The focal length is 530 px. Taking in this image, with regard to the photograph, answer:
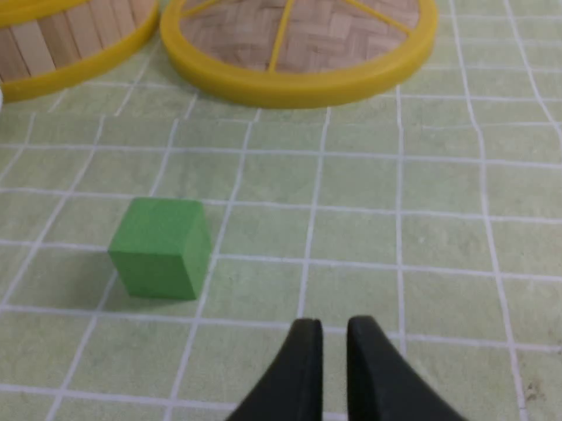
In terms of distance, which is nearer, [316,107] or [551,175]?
[551,175]

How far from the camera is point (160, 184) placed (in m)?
0.321

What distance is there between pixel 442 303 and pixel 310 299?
0.063 meters

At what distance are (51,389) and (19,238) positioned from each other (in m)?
0.099

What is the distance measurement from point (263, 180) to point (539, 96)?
0.667ft

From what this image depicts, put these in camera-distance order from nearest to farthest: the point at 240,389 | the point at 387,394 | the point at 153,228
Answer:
the point at 387,394
the point at 240,389
the point at 153,228

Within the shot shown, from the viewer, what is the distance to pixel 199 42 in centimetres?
40.0

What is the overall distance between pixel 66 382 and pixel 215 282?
7.8 cm

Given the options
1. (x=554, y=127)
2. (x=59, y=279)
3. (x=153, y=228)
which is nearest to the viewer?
(x=153, y=228)

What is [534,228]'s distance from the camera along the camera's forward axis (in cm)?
27.6

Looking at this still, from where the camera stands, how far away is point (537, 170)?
306mm

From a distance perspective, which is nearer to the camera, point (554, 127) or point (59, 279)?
point (59, 279)

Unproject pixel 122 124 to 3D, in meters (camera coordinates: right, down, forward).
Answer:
(-0.103, -0.056, 0.356)

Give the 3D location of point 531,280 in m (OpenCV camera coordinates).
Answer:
(0.122, 0.034, 0.253)

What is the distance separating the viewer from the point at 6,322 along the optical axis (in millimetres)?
257

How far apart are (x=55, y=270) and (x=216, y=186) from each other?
0.317 feet

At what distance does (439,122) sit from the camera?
347mm

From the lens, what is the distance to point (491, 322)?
23.8 centimetres

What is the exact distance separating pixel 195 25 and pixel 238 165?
15.3 cm

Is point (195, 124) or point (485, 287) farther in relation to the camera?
point (195, 124)

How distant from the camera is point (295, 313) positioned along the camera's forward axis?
25.0 cm

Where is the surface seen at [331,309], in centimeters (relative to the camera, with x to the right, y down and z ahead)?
(2.4, 4.7, 25.0)

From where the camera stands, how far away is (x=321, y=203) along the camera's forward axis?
0.984 ft
